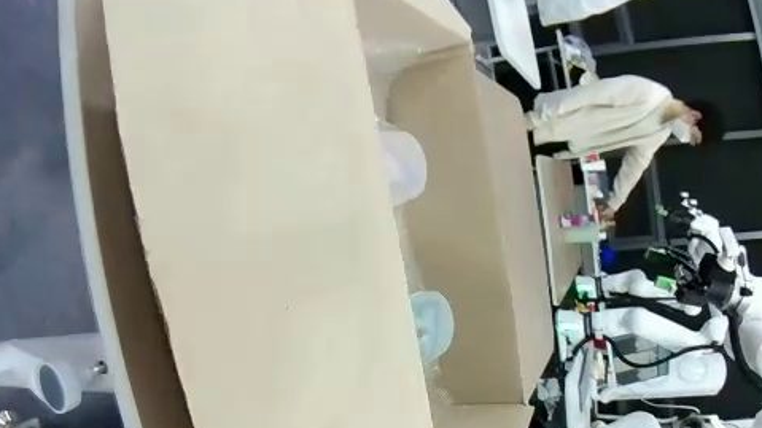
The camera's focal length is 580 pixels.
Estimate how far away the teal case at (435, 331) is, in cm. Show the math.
Physical size ≈ 6.0 cm
Endpoints: (429, 291), (440, 358)
Size in the image = √((440 − 429)² + (358 − 291)²) = 68 px
Depth = focal length × physical size / size in the image = 580 × 6.0 / 68 = 51.2 cm
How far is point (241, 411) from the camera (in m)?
0.22
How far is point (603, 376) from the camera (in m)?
3.37
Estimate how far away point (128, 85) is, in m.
0.19
